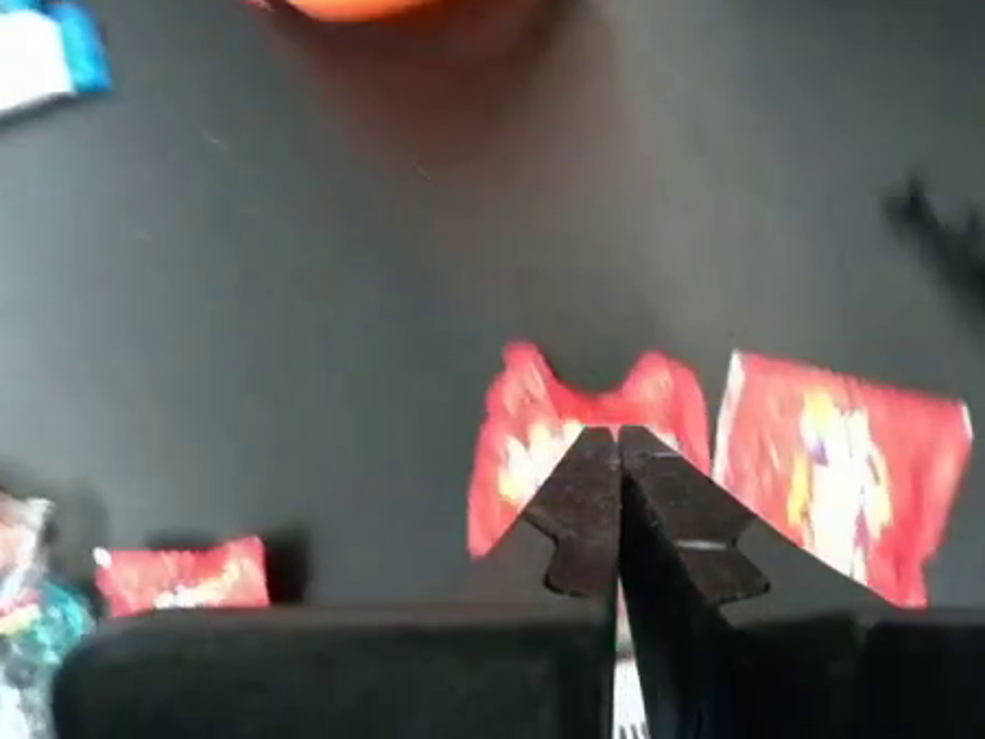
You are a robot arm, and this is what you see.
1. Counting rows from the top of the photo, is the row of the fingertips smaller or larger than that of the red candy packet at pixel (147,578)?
Smaller
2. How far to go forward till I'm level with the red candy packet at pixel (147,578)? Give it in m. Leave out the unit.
0.105
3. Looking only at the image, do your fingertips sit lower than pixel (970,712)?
No
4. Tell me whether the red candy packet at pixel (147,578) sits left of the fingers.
Yes
